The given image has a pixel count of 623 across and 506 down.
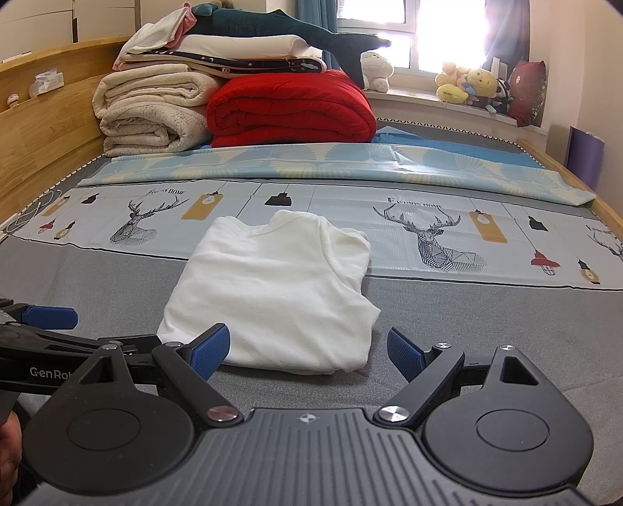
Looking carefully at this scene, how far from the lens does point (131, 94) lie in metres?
0.851

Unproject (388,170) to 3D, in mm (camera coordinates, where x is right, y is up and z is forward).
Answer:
(197, 224, 676)

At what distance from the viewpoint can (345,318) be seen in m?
0.294

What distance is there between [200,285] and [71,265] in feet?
1.161

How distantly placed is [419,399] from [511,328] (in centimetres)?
35.4

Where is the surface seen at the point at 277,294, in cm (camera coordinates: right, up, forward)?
(-3.5, -3.7, 32.5)

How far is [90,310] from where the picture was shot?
351 mm

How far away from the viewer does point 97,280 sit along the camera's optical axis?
15.93 inches

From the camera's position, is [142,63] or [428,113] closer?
[142,63]

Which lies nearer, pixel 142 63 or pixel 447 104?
pixel 142 63

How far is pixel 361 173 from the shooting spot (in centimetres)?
68.3

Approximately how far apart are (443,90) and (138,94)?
132.6cm

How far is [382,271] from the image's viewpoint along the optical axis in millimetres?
414

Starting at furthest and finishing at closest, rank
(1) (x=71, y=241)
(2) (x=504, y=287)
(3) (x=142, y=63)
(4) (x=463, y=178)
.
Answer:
1. (3) (x=142, y=63)
2. (4) (x=463, y=178)
3. (1) (x=71, y=241)
4. (2) (x=504, y=287)

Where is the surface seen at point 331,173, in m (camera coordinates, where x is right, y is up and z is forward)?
(0.056, 0.213, 0.689)

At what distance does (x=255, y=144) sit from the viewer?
2.977 feet

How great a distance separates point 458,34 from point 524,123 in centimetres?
102.4

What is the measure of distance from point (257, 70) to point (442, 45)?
1.603 metres

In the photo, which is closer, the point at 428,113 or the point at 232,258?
the point at 232,258

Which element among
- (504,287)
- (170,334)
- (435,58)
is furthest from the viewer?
(435,58)

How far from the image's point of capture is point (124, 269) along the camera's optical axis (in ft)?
1.407

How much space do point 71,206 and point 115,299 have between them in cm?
56.2

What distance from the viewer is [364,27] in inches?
61.22
